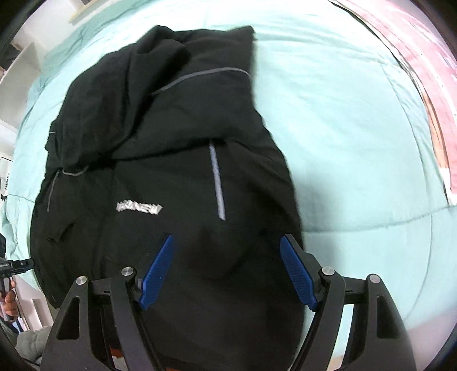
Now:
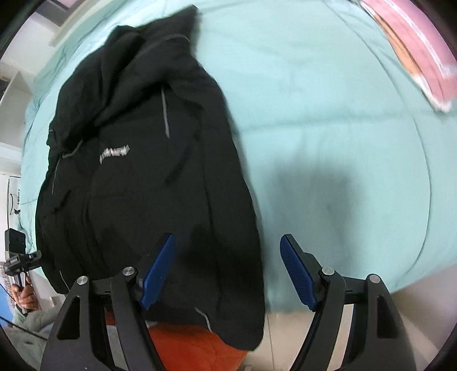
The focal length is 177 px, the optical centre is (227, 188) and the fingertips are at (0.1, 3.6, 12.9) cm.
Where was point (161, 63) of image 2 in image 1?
[221, 111]
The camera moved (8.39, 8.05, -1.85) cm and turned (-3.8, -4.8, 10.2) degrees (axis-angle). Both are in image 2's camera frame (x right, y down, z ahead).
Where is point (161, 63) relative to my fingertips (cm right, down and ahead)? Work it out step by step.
Match in image 1: (221, 111)
Lens distortion: too large to triangulate
Depth: about 19.3 cm
Right of the camera: about -9.3 cm
Down from the camera: about -17.9 cm
Offset = (right, down, depth) - fingertips = (-9.3, -17.9, 19.3) - (0.1, 3.6, 12.9) = (-9.4, -21.5, 6.4) cm
Would the fingertips close on that exact spot? no
